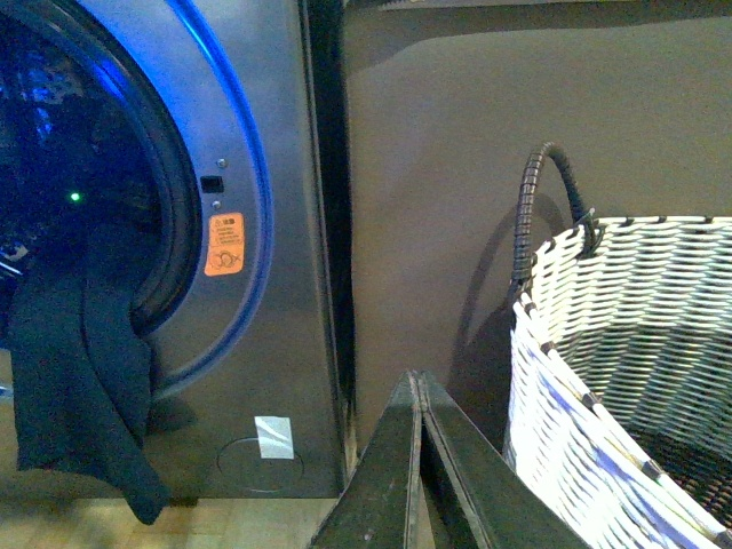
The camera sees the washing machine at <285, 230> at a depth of 408mm.
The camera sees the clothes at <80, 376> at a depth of 476mm.
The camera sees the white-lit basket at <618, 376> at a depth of 518mm.
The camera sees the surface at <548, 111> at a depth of 368mm.
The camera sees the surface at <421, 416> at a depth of 82mm.
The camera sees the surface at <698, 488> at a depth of 534mm.
